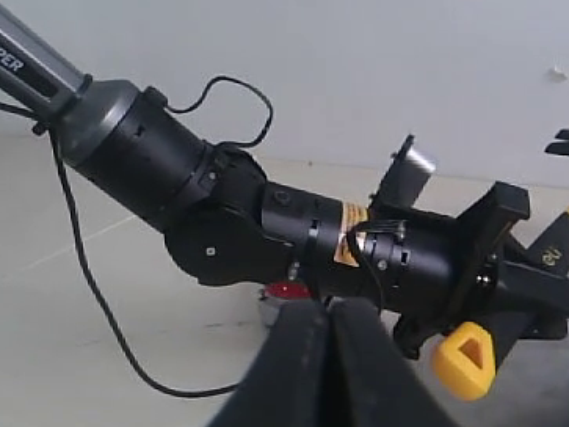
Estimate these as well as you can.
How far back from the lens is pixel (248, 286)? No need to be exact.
~76cm

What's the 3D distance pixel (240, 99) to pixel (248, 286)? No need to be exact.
~42cm

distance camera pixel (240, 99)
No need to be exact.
~111cm

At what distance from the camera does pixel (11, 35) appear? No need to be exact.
~43cm

